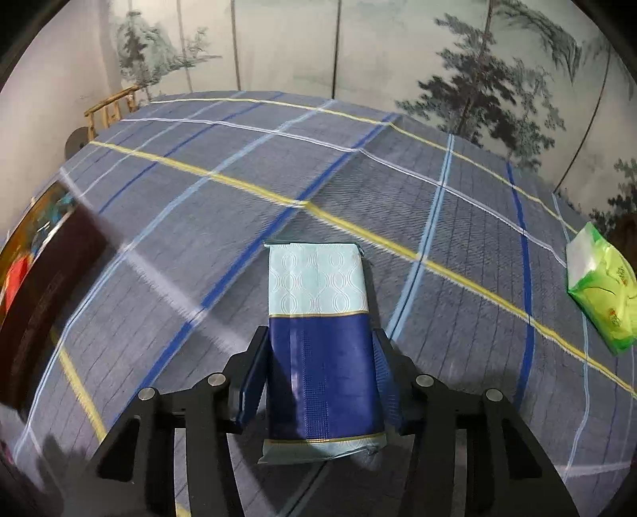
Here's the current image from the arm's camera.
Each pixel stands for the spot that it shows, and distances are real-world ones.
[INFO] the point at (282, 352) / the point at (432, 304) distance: 9.8 centimetres.
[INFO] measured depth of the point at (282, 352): 10.9 centimetres.
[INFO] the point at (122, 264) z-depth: 15.3 centimetres.
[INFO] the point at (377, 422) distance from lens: 9.2 centimetres.
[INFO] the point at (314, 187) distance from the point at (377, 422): 18.2 centimetres.
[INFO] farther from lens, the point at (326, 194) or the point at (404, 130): The point at (404, 130).
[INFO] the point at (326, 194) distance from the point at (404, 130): 20.2 centimetres.
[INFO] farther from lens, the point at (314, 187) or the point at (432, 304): The point at (314, 187).
